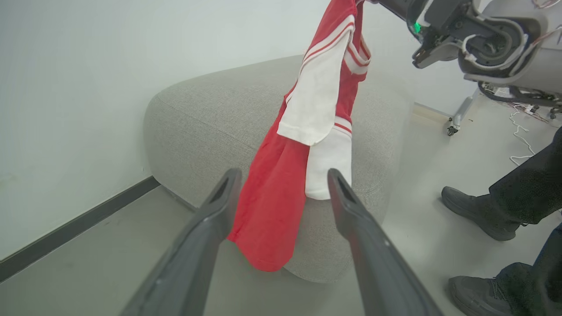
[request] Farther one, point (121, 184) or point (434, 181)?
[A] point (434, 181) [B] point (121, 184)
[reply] [A]
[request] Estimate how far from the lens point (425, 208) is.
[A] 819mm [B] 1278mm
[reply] [A]
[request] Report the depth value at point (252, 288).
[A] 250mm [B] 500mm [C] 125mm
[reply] [B]
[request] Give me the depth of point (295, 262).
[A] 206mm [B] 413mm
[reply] [B]
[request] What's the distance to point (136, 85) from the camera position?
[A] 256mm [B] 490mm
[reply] [B]
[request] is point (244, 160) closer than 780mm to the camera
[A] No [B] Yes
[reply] [B]
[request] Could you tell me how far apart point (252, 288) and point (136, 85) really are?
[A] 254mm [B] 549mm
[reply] [B]
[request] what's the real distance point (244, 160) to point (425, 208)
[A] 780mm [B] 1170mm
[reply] [A]
